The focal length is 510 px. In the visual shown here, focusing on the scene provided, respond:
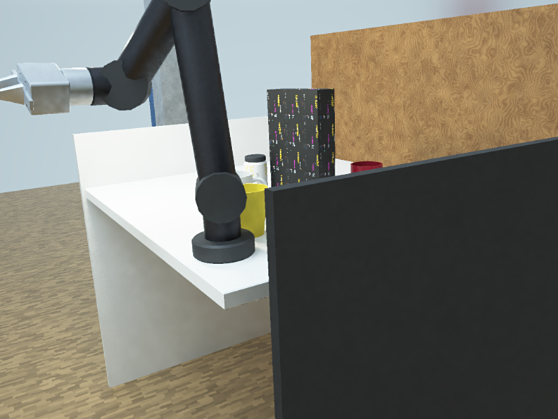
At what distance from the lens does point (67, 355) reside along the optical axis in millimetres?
1999

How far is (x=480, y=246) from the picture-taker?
0.838 m

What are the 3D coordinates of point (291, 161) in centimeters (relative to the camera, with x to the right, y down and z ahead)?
(3.3, -12.5, 133.7)

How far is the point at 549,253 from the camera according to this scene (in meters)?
0.957

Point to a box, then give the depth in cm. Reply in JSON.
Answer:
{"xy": [301, 134], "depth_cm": 128.7}

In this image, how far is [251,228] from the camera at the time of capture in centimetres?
105.0

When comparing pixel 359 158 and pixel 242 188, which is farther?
pixel 359 158

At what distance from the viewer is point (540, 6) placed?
119.6 centimetres

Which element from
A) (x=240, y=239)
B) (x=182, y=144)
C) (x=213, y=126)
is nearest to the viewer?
(x=213, y=126)

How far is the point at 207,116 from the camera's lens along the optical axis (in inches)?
34.42

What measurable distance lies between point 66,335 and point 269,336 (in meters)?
0.859

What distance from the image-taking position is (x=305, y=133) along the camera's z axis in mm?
1274

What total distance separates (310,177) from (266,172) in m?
0.163

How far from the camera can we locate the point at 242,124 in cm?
184.7

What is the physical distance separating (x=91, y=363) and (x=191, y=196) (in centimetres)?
91.7

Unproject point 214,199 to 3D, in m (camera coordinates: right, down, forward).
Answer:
(-0.113, -0.017, 0.898)

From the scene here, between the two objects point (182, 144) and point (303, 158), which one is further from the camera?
point (182, 144)

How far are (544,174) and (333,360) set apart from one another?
1.671ft
